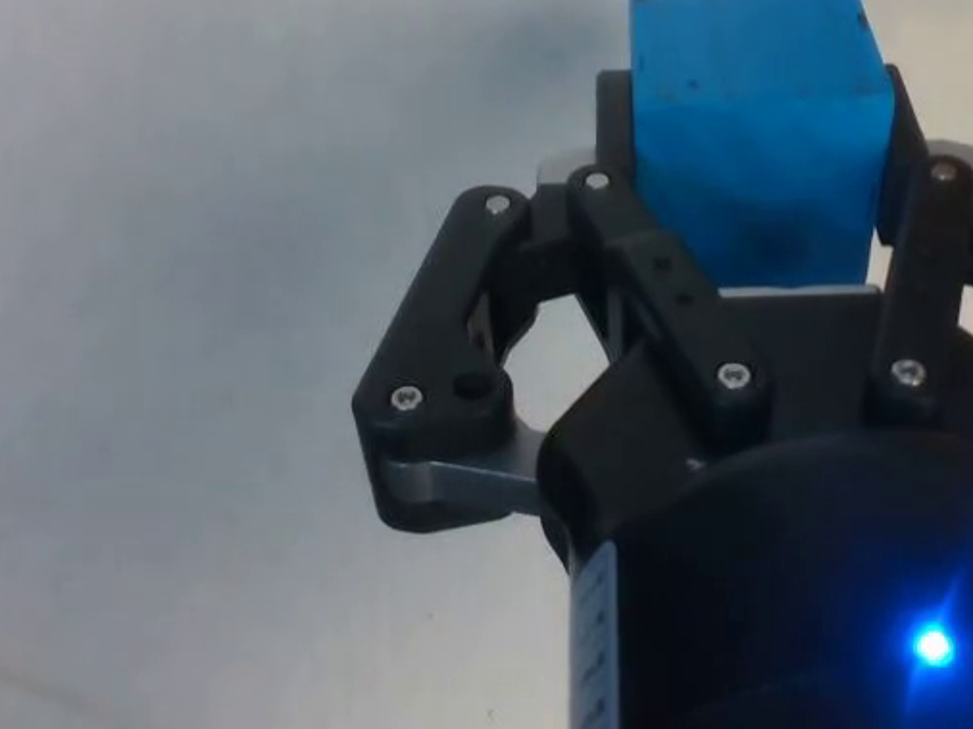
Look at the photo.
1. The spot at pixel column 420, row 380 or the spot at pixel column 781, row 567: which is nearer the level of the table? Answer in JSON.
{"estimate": "spot at pixel column 420, row 380"}
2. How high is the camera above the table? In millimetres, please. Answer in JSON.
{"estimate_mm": 327}
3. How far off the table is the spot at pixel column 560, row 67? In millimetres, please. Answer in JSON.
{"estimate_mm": 0}
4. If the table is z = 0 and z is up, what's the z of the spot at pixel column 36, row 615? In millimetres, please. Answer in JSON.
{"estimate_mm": 0}
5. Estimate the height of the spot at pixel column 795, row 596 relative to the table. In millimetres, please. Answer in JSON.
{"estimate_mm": 256}
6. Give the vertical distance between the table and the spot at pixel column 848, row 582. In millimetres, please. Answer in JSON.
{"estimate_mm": 256}
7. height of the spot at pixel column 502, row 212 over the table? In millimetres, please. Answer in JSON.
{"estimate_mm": 171}
